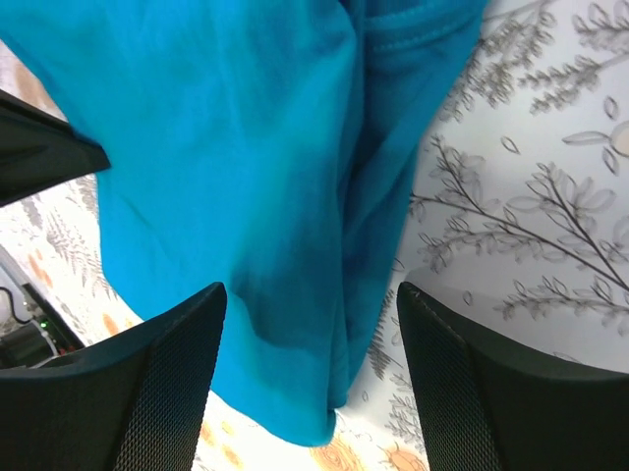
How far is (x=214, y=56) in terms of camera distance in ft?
0.410

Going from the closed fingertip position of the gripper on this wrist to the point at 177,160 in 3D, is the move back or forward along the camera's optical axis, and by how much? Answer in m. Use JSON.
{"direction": "forward", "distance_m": 0.031}

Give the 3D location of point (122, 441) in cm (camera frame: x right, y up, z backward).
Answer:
(-3.5, -3.7, -7.0)

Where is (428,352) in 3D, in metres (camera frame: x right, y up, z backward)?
(0.032, -0.032, -0.110)

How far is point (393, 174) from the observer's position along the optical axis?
4.83 inches

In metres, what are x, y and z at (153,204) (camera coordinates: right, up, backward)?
(-0.088, 0.019, -0.211)

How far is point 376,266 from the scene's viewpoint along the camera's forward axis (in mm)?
145

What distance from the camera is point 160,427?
0.087m

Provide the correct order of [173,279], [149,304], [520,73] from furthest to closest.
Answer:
[149,304] → [173,279] → [520,73]

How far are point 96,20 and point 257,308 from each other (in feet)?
0.451

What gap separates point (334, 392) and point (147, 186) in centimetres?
14.4

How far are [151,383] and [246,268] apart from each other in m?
0.071

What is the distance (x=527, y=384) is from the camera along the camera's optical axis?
58mm

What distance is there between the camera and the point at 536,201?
11.1cm

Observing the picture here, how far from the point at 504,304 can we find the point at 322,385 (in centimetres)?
7.4

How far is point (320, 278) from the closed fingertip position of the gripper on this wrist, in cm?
1.8

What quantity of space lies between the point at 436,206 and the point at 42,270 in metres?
0.556

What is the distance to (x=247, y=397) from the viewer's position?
0.592 feet

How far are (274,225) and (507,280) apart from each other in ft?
0.257

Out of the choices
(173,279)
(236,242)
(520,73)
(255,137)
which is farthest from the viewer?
(173,279)

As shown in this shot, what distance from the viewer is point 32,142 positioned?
21.7cm

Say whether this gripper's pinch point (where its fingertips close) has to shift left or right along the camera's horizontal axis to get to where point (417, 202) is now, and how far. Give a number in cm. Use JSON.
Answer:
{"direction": "right", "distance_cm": 3.7}

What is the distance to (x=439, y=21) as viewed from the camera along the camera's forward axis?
0.318 ft

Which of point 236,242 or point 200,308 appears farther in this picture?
point 236,242

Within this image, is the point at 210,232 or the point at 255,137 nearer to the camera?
the point at 255,137

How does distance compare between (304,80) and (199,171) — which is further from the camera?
(199,171)

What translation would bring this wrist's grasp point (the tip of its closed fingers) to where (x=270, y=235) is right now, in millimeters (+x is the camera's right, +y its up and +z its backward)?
(-14, 21, 16)
